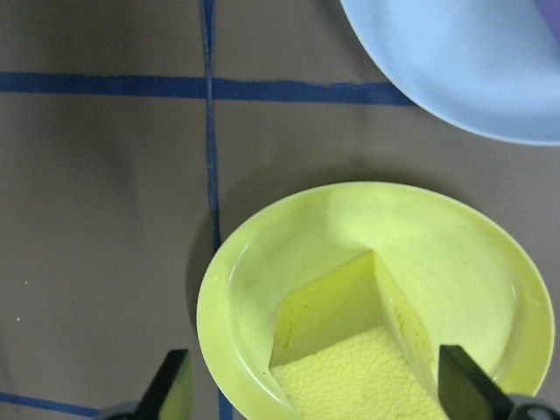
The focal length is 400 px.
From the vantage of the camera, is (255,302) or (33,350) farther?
(33,350)

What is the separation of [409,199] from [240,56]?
10.9cm

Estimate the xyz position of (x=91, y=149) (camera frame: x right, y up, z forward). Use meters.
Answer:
(-0.108, 0.034, 0.228)

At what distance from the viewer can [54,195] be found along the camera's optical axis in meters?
0.24

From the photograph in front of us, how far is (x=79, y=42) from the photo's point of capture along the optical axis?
8.15 inches

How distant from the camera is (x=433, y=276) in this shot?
214mm

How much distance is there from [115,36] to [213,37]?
0.05m

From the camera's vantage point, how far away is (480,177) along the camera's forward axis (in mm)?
200

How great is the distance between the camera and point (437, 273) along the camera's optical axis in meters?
0.21

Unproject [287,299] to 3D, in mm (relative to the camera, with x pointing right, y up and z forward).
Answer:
(2, -51, 229)

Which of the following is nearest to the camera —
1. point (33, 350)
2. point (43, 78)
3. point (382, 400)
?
point (382, 400)

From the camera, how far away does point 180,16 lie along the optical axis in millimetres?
195

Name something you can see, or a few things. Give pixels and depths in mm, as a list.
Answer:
- yellow plate (262, 272): 231 mm
- yellow block (350, 350): 170 mm

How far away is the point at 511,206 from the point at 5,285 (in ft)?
1.04

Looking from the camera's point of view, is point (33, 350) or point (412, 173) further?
point (33, 350)

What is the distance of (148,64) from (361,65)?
107 millimetres

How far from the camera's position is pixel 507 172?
0.647 feet

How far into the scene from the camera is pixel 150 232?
0.24 meters
